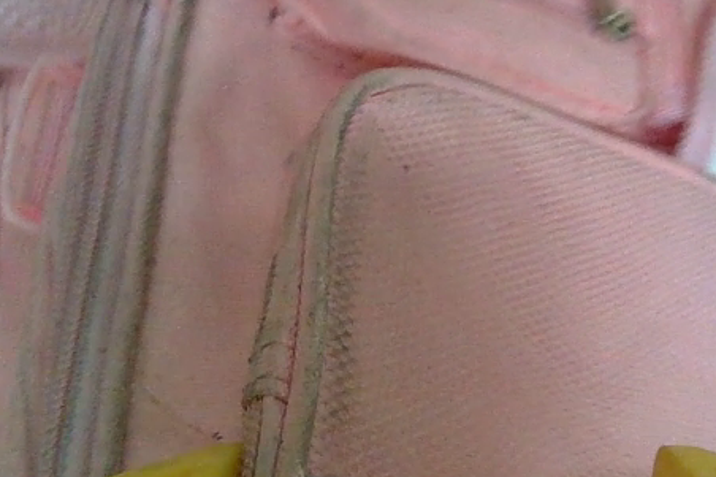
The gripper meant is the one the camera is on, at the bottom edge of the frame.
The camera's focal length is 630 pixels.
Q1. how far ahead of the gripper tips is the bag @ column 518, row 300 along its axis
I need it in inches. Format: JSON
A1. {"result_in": 2.0}

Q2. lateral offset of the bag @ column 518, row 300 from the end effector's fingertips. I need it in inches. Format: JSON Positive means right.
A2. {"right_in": 0.6}

